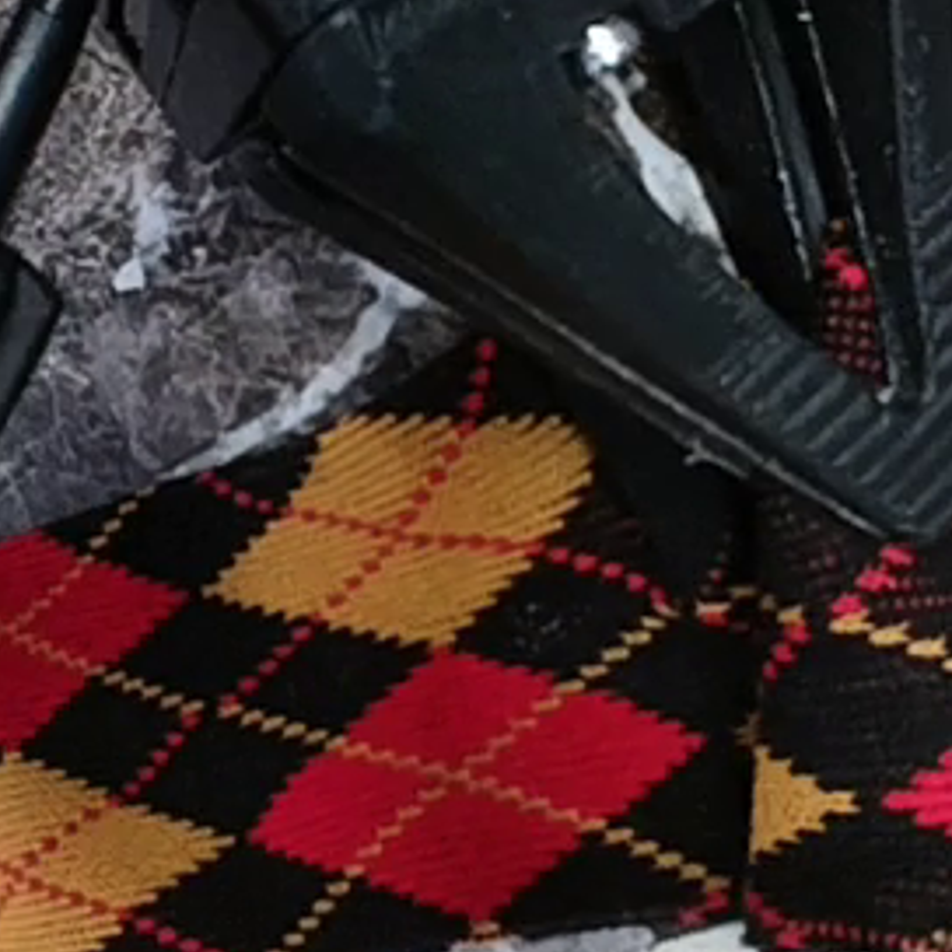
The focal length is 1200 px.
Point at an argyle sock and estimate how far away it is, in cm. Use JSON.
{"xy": [432, 677], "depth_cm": 14.8}
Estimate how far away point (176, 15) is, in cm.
9.4
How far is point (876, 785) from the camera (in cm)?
11.2
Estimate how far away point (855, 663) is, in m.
0.116
